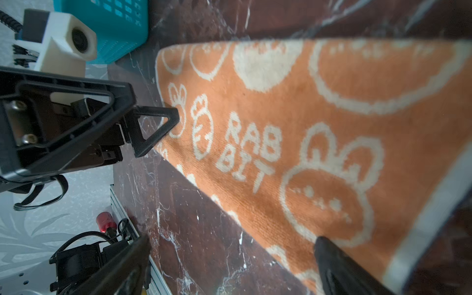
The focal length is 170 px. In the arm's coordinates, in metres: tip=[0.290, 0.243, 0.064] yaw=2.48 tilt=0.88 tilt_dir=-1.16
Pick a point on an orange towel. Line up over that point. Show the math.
Orange towel: at (320, 136)
Where the gripper would land: (266, 218)
Error right in the image ≈ 0.031 m
Error up in the image ≈ 0.056 m
Image right, in the arm's axes = (cos(yaw), sin(yaw)) = (cos(2.48), sin(2.48)) = (-0.789, 0.614)
Image up, in the arm's axes = (-sin(yaw), cos(yaw)) = (-0.614, -0.789)
Move = error right · image right + error up · image up = 0.031 · (-0.789, 0.614) + 0.056 · (-0.614, -0.789) = (-0.059, -0.025) m
Goal = tip + move = (0.290, 0.243) + (-0.059, -0.025) = (0.231, 0.218) m
Length of the move = √((-0.059)² + (-0.025)²) = 0.064 m
Already lined up (within 0.02 m)? 0.064 ≥ 0.02, so no
